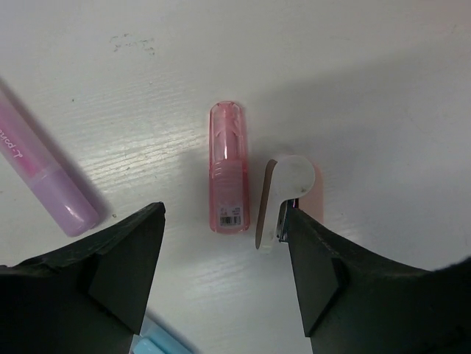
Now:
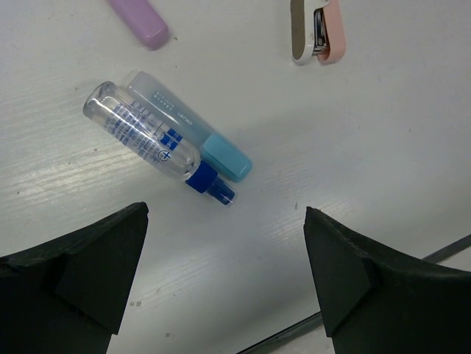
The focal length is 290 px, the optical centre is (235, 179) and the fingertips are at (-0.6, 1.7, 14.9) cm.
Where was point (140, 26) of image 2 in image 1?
[62, 221]
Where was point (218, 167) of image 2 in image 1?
out of view
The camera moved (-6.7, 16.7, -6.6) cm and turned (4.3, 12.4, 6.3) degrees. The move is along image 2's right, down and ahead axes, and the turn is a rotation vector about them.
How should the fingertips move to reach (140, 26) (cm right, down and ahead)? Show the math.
Match in image 1: (62, 221)
Lens distortion: small
Corrected for the turn = (62, 221) rotated by (-4.3, -12.4, -6.3) degrees = (-33, 280)
Shift in y = 280 − 26 = 254 px
Pixels from centre = 280 − 179 = 101 px
Depth = (focal length × move down − pixels from centre × move ahead) / shift = (290 × 16.7 − 101 × (-6.6)) / 254 = (4843 − (-666.6)) / 254 = 5509.6 / 254 = 21.7 cm
Right of the camera = (x − centre x) × depth / focal length = (140 − 235) × 21.7 / 290 = -7.1 cm
Down from the camera = (y − centre y) × depth / focal length = (26 − 179) × 21.7 / 290 = -11.4 cm
Offset = (right, down, depth) − fingertips = (-7.1, -11.4, 21.7) − (-0.6, 1.7, 14.9) = (-6.5, -13.1, 6.8) cm
Between the fingers? no
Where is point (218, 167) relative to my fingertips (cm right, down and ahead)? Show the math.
Match in image 1: out of view, so can't triangulate
Depth ≈ 23.7 cm
Right of the camera = (x − centre x) × depth / focal length = (218 − 235) × 23.7 / 290 = -1.4 cm
Down from the camera = (y − centre y) × depth / focal length = (167 − 179) × 23.7 / 290 = -1.0 cm
Offset = (right, down, depth) − fingertips = (-1.4, -1.0, 23.7) − (-0.6, 1.7, 14.9) = (-0.8, -2.7, 8.8) cm
Between the fingers? no
